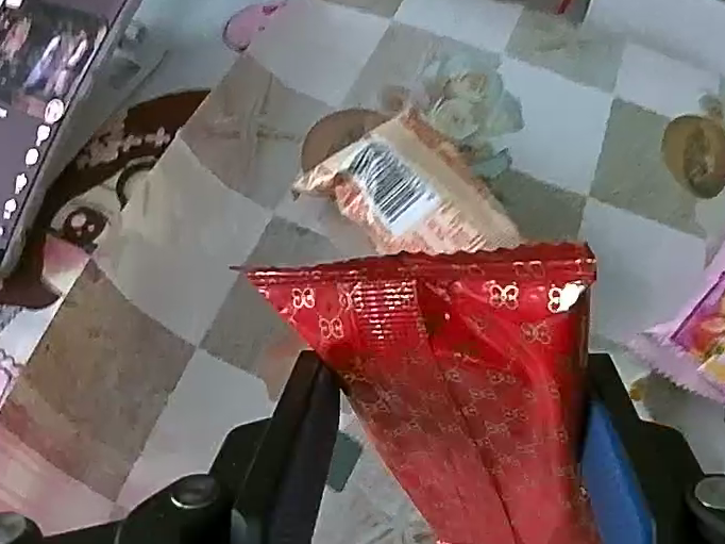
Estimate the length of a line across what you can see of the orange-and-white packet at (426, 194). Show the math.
True size: about 4.5 cm
Opposite edges: (373, 240), (464, 163)
Size in the image = sqrt((464 - 373)^2 + (240 - 163)^2) = 119 px
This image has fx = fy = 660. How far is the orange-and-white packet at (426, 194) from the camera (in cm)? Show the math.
Distance from the camera = focal length * true size / size in the image = 660 * 4.5 / 119 = 25.0 cm
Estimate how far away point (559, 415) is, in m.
0.10
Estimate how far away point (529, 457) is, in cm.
10.9
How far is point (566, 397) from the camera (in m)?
0.10
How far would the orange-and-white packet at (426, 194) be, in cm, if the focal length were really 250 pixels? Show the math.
Distance from the camera = focal length * true size / size in the image = 250 * 4.5 / 119 = 9.5 cm
